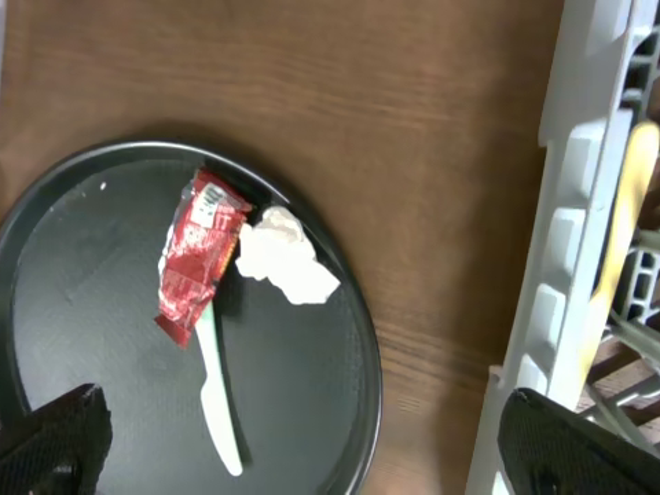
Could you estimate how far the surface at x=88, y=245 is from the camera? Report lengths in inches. 14.6in
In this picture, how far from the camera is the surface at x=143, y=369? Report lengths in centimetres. 37.1cm
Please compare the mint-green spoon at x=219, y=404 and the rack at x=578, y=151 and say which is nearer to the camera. The rack
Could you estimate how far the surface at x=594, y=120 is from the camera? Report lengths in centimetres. 20.8cm
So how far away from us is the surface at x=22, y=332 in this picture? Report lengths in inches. 15.6in
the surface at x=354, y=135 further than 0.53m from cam Nope
